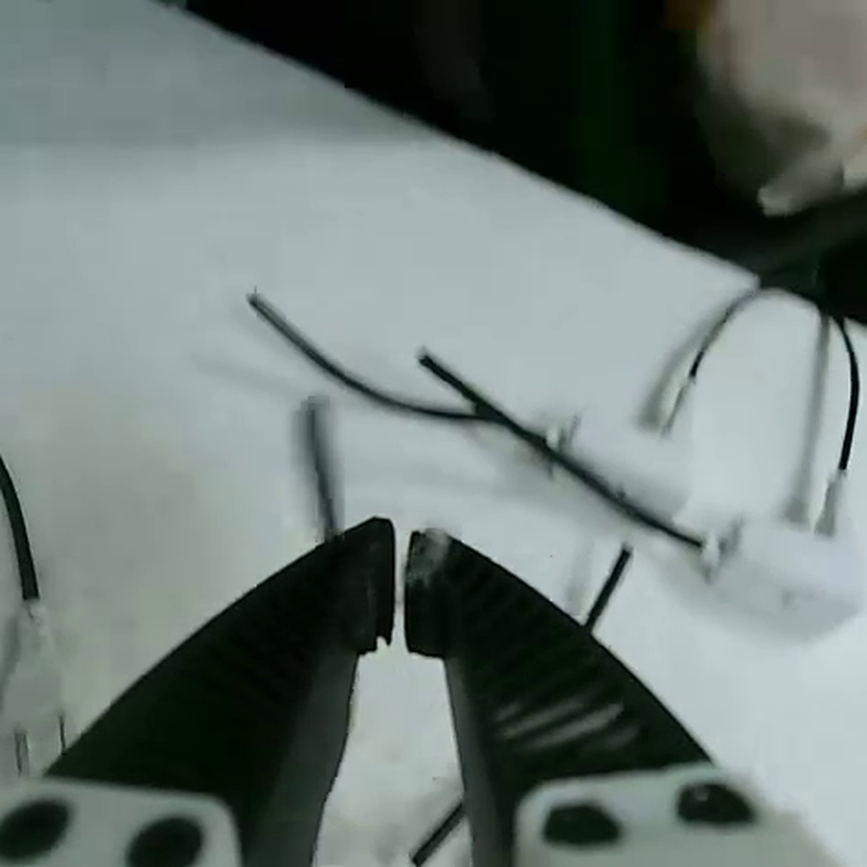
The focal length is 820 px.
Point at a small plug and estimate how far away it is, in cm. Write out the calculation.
Position in the image: (32, 719)
Endpoints: (4, 690), (61, 685)
Span in the image = √((61 − 4)² + (690 − 685)²) = 57 px
Physical span ≈ 1.7 cm
Distance = focal length × physical span / span in the image = 820 × 1.7 / 57 = 24.5 cm
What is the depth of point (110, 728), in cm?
9.0
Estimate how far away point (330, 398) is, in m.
0.337
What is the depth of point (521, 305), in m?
0.376
